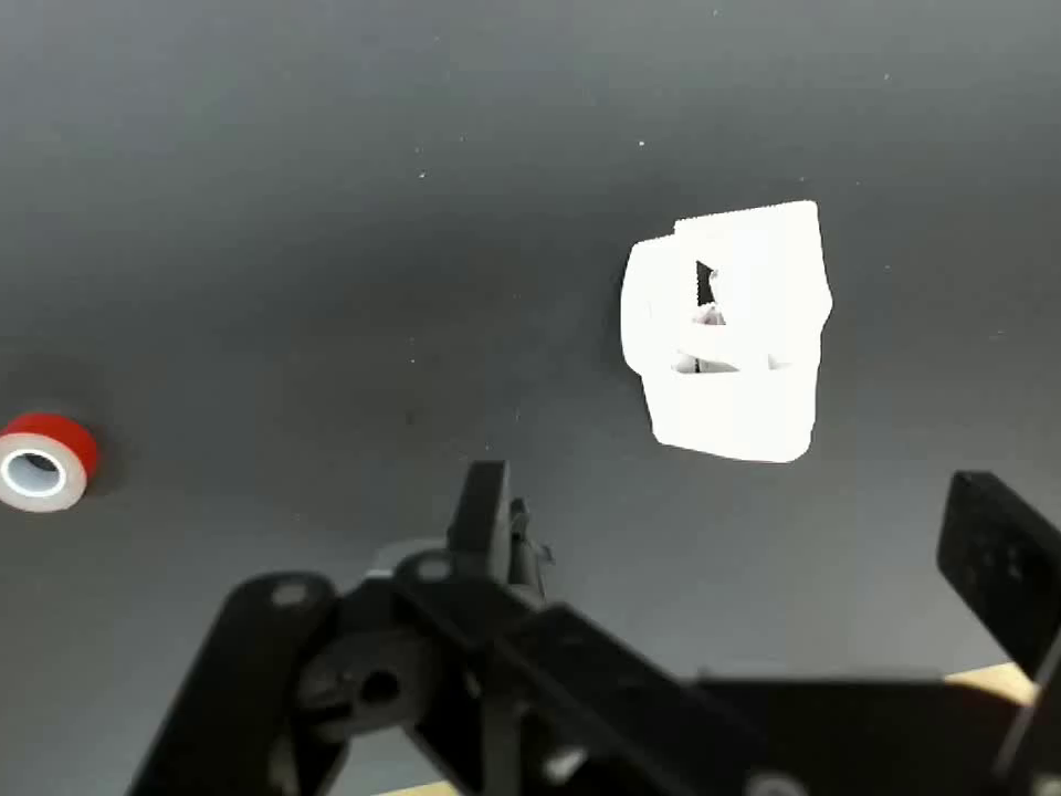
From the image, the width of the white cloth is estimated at 5.1 inches.
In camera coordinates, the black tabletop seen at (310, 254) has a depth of 17.6 inches.
